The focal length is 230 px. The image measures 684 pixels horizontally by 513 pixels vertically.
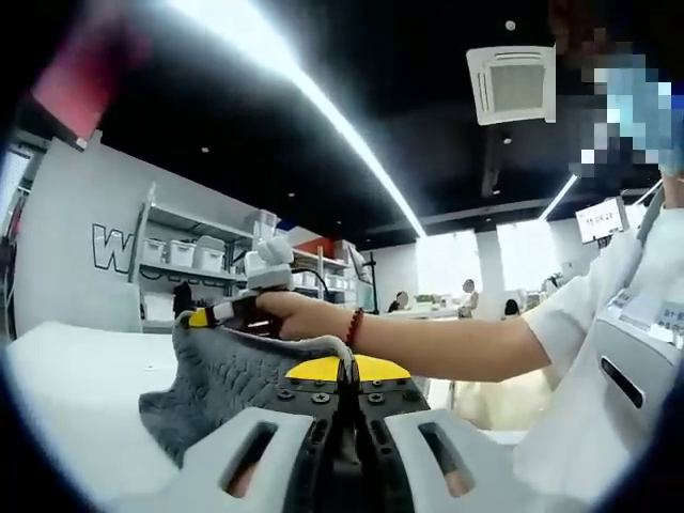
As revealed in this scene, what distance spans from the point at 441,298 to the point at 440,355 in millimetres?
3857

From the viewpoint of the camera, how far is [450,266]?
17.137 feet

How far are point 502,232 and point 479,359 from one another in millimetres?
6043

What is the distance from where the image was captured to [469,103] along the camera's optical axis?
67.06 inches

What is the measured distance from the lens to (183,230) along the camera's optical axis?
2281mm

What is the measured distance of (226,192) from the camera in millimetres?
3120

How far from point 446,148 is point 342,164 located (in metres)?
1.425

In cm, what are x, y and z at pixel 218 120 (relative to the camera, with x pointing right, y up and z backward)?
(-135.9, 144.4, -179.8)

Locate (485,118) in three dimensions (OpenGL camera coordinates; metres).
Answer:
(1.357, 1.339, -1.575)

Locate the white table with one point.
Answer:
(74, 384)

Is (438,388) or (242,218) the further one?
(242,218)

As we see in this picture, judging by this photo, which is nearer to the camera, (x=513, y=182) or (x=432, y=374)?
(x=432, y=374)

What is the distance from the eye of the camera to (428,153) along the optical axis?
2641 mm

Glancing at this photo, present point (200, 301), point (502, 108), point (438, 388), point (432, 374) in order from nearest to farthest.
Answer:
point (432, 374) < point (438, 388) < point (502, 108) < point (200, 301)

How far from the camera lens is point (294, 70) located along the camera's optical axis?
122.7 centimetres

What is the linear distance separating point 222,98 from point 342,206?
2.891 metres

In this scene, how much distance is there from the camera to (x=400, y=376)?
0.280ft

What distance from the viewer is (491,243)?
4901 millimetres
